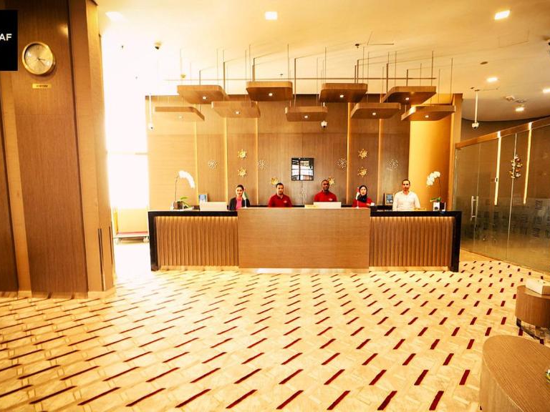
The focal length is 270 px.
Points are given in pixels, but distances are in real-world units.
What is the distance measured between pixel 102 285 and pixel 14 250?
4.36ft

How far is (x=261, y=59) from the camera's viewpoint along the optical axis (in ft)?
19.2

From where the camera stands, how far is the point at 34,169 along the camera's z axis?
4.22 metres

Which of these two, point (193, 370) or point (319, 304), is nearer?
point (193, 370)

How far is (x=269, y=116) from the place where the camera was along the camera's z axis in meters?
7.95

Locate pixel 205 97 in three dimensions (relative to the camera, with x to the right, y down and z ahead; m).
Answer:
(-1.23, -1.99, 5.10)

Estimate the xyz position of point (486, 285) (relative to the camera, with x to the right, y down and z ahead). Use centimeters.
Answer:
(363, 135, 418)

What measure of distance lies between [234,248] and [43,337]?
2.78m

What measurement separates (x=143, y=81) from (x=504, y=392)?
28.8ft

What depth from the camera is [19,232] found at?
4365 millimetres

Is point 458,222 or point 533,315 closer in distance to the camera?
point 533,315

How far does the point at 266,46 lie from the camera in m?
5.30

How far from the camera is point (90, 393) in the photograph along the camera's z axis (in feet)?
7.48

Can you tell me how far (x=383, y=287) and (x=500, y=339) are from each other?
7.80ft

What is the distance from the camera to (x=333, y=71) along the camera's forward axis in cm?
630

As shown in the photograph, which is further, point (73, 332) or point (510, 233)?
point (510, 233)

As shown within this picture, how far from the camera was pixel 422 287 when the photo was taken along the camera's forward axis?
419cm

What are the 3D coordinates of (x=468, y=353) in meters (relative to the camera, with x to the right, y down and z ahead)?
(1.88, 1.44, 2.40)

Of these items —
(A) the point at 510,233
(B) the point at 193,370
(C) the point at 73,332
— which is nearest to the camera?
(B) the point at 193,370

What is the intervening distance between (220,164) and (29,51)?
182 inches

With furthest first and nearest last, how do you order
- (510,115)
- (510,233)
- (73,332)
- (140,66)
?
(510,115) > (140,66) > (510,233) > (73,332)

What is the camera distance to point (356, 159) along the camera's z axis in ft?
25.2

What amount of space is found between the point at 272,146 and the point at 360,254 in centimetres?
443
